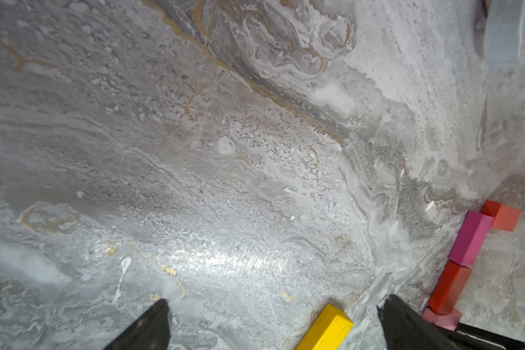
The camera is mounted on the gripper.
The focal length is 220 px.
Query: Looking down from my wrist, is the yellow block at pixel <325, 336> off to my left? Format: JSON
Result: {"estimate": false}
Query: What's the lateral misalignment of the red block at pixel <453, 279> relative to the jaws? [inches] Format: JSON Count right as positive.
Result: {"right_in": 8.3}
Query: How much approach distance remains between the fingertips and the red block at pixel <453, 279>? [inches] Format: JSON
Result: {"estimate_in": 4.8}
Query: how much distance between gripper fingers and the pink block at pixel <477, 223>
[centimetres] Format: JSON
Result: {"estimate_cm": 27.4}
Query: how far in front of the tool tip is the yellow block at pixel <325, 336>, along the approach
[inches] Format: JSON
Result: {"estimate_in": 2.1}
